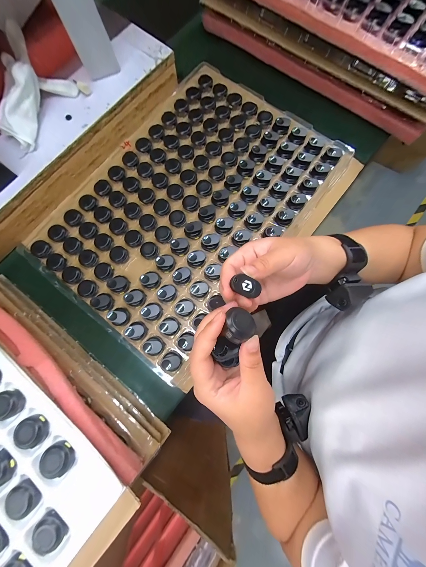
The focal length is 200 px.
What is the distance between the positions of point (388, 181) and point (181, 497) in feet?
5.445

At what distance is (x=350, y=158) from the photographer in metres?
0.355

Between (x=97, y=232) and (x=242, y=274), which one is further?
(x=97, y=232)

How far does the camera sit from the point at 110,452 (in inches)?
8.75

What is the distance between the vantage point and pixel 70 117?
32.0cm

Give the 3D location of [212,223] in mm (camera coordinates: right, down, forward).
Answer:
(-1, -103, 341)

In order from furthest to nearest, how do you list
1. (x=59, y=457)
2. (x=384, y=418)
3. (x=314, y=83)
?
(x=314, y=83) > (x=59, y=457) > (x=384, y=418)

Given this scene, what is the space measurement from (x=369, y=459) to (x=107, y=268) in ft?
1.300

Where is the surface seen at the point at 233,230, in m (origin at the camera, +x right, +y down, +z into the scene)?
(0.034, -0.090, 0.338)

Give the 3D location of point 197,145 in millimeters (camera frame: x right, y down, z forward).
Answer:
(-28, -256, 368)

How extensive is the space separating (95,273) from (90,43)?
1.124 feet

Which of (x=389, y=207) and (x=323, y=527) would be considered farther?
(x=389, y=207)

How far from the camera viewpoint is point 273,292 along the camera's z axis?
244 mm

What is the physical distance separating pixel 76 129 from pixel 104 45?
0.131 metres

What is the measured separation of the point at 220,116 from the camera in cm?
37.7

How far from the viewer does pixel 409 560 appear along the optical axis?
0.448ft

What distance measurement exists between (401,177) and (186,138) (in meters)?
1.403

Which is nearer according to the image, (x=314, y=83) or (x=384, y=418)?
(x=384, y=418)

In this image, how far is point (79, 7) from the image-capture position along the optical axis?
0.266 metres

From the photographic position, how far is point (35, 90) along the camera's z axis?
0.985 ft

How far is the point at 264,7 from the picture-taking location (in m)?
0.344

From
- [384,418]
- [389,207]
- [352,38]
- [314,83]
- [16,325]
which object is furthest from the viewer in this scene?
[389,207]

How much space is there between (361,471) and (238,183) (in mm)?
393
